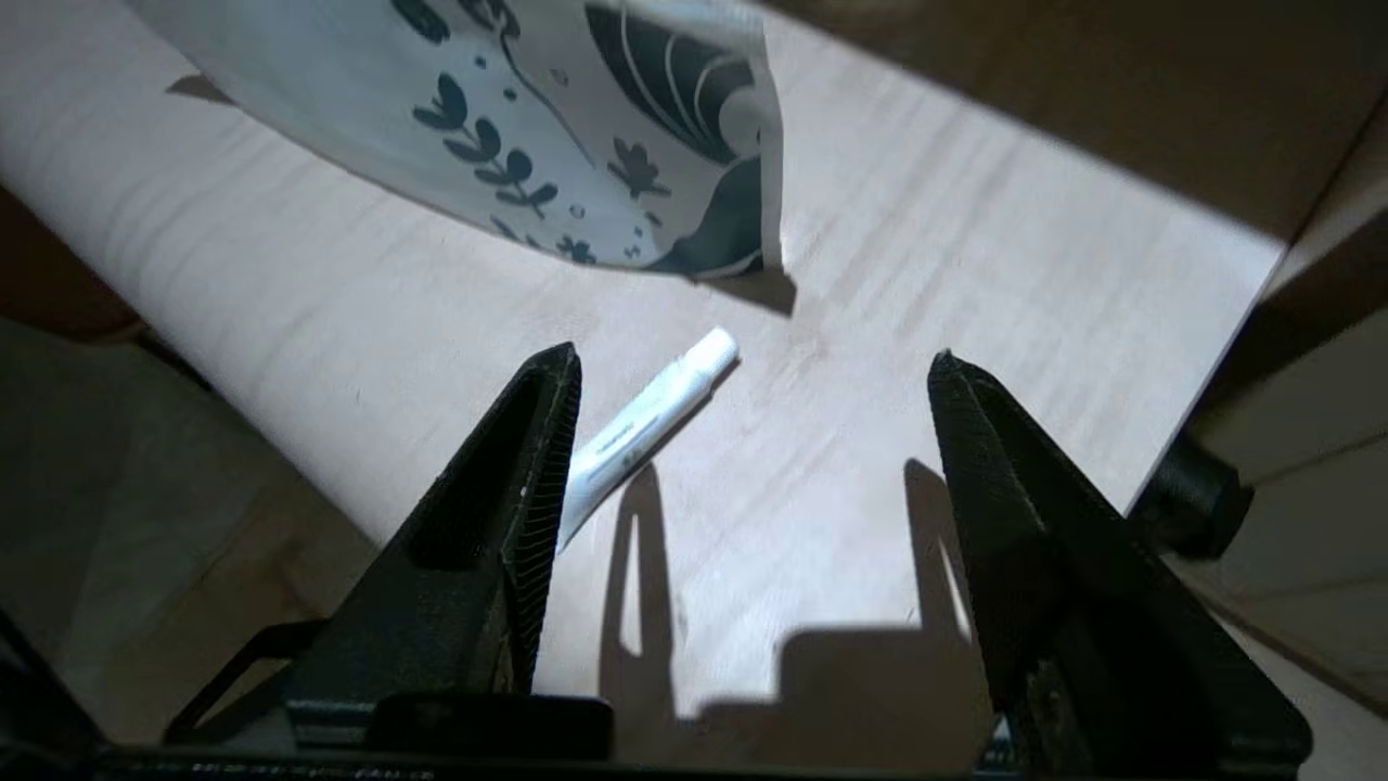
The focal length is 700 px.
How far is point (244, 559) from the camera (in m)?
1.023
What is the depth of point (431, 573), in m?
0.072
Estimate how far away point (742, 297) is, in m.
0.197
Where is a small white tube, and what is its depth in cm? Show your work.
Location: (641, 429)
Edge pixels: (614, 417), (652, 452)
Span in the image = √((652 − 614)² + (452 − 417)²) = 52 px
Actual span ≈ 1.3 cm
Depth = focal length × actual span ÷ span in the image = 700 × 1.3 ÷ 52 = 17.5 cm
